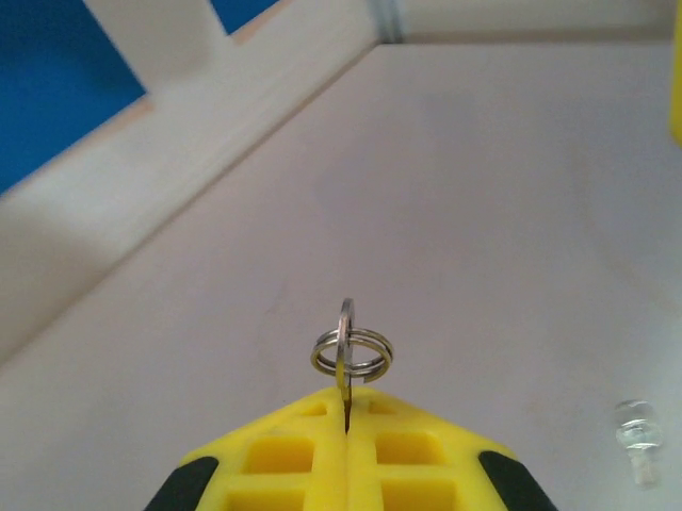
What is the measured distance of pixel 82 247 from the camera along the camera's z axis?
0.461 metres

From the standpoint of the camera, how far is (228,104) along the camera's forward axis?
0.537 meters

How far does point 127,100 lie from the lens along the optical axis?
45.2cm

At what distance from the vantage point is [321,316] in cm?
33.5

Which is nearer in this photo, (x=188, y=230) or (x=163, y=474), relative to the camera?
(x=163, y=474)

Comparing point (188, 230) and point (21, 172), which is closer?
point (21, 172)

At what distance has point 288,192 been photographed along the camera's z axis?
1.539 feet

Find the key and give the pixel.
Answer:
(346, 317)

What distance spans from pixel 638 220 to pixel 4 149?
1.779 feet

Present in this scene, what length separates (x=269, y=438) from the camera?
71mm

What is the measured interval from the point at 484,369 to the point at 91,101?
1.477 ft

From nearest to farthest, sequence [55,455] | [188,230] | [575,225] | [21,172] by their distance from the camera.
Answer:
[575,225] < [55,455] < [21,172] < [188,230]

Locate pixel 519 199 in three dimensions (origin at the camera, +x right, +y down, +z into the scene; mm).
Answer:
(148, -46, 348)

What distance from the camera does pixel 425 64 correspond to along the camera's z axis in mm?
566

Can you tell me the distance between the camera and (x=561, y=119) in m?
0.397

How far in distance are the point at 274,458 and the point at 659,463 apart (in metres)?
0.222

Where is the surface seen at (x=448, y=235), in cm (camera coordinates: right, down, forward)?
(8.8, -1.6, 34.7)

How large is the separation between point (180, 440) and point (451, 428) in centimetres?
28.8
